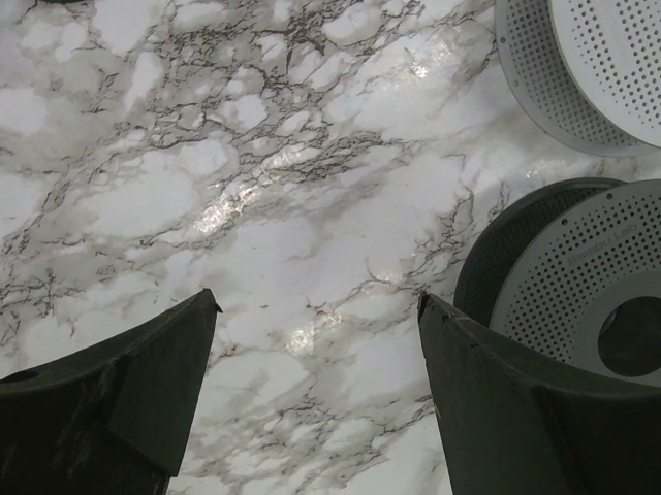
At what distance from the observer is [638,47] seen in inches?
8.61

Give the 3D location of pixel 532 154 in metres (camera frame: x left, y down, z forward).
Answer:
(-0.145, -0.072, 0.293)

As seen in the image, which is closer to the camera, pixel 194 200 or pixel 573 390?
pixel 573 390

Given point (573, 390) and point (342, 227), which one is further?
point (342, 227)

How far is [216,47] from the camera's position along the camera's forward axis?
0.267 m

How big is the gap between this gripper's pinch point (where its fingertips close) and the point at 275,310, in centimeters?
16.2

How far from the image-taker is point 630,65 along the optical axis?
22.0 cm

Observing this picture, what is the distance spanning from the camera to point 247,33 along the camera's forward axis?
26.7cm

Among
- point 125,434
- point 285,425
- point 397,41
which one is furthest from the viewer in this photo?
point 285,425

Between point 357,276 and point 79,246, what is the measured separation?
203 millimetres

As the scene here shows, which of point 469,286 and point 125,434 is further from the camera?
point 469,286

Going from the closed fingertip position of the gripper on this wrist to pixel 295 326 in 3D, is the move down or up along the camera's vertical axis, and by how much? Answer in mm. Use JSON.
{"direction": "down", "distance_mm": 38}

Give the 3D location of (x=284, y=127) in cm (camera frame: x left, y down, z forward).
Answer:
(3.4, -8.7, 28.0)

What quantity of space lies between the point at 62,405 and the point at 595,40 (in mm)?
278

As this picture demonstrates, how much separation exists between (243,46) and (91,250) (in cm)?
17.8

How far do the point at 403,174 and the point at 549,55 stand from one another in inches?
5.08

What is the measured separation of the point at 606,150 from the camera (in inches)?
11.51

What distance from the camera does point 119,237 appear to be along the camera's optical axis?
288 millimetres

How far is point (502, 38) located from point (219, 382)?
0.323 m

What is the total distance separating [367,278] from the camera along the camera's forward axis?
0.305m

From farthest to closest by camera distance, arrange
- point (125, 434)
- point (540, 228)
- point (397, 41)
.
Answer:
point (540, 228), point (397, 41), point (125, 434)

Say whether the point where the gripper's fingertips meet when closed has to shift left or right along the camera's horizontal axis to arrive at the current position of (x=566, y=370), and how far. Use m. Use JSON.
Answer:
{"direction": "right", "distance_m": 0.053}

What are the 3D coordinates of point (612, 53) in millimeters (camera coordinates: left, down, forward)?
(-153, -109, 218)

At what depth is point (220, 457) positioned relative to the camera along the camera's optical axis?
0.327 m

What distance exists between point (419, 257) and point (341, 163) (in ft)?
0.298

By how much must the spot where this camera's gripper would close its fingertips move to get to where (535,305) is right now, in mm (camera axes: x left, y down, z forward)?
(-129, 14, 95)

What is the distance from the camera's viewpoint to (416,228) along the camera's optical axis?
299 millimetres
